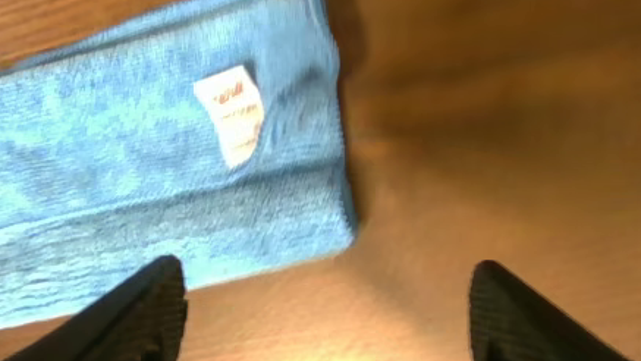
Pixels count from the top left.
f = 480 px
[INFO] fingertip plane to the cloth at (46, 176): 10.1 centimetres
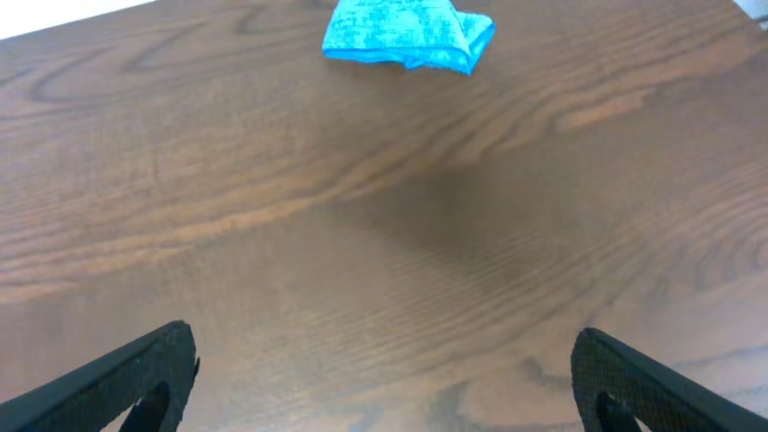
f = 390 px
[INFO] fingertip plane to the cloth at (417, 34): 35.7 centimetres
